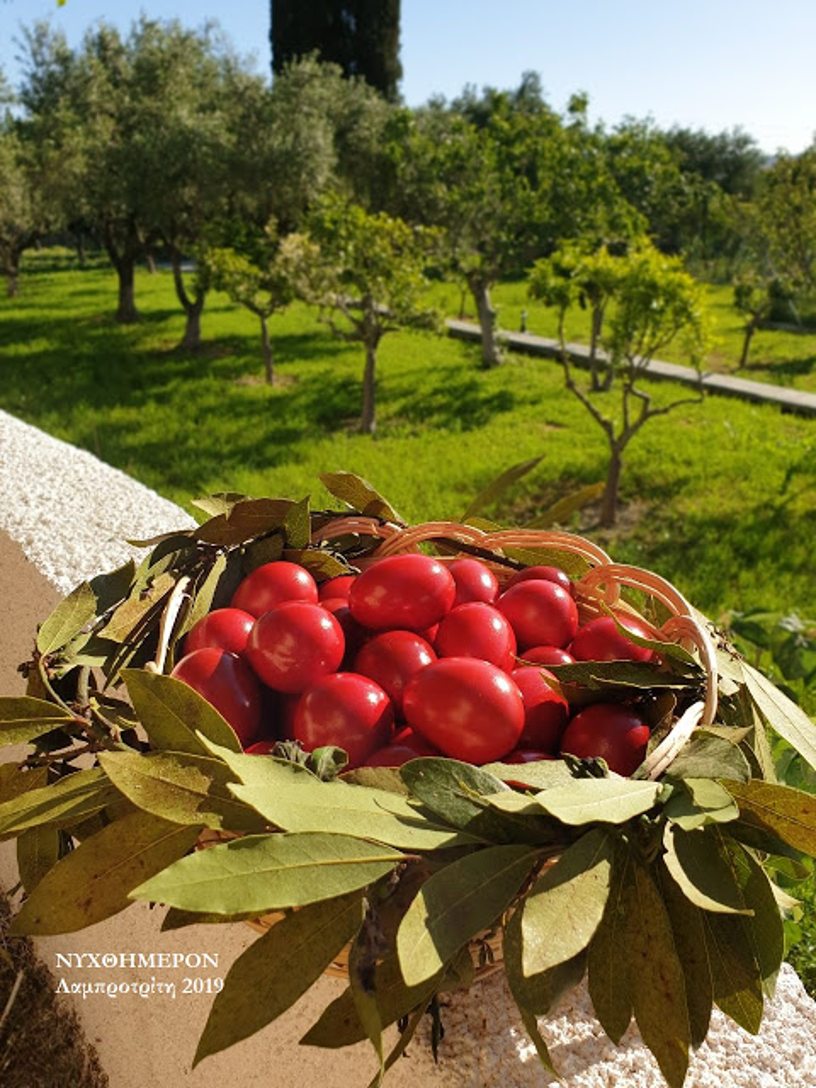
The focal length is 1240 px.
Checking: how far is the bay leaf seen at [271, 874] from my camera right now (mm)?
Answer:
I'd estimate 496 mm.
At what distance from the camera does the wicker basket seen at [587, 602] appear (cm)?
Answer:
That's 67.3 cm.
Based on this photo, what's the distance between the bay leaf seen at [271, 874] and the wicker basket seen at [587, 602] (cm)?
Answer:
My estimate is 25.4 cm.
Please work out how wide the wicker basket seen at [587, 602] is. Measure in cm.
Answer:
About 26.8 cm, judging by the image.
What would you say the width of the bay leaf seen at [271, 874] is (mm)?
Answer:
Close to 29 mm.
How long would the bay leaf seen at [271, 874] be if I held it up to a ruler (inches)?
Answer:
About 4.3 in.
